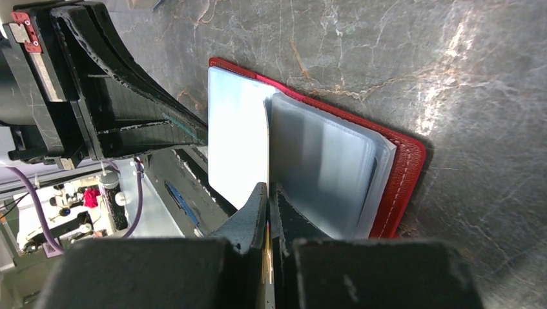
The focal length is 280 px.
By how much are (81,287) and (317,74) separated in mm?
118

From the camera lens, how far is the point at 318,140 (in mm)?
128

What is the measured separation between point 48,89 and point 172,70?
4.91 inches

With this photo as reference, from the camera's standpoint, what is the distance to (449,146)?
90 millimetres

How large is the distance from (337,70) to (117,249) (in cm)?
10.8

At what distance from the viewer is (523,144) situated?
7.6cm

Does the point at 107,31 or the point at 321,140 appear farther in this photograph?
the point at 107,31

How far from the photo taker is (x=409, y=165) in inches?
3.95

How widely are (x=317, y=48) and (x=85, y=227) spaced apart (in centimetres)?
145.6

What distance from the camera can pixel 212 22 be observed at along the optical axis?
19.1cm

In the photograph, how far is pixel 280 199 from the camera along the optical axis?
0.113m

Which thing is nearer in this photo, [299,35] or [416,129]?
[416,129]

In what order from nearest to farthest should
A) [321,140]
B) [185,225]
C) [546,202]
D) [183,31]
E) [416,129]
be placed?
1. [546,202]
2. [416,129]
3. [321,140]
4. [183,31]
5. [185,225]

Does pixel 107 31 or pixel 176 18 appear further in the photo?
pixel 176 18

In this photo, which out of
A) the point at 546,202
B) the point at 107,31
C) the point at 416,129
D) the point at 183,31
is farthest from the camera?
the point at 183,31

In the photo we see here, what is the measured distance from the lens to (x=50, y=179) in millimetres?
640

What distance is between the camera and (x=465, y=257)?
94mm

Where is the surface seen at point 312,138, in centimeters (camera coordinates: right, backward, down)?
(1.8, -13.1, -0.8)

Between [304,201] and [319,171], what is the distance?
0.022 m

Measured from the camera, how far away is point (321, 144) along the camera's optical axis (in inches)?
4.99

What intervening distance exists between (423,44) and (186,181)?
0.274 metres

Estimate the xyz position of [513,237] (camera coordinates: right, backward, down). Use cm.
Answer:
(7.1, -8.2, 2.5)

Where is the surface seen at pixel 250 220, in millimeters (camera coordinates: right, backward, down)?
(-7, -91, 22)
